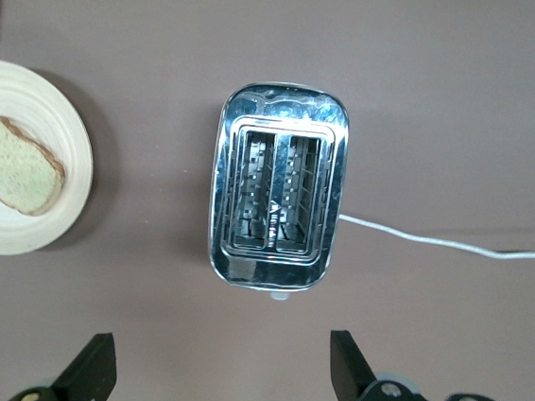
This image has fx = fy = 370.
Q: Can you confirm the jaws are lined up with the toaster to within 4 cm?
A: No
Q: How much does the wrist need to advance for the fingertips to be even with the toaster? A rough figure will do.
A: 27 cm
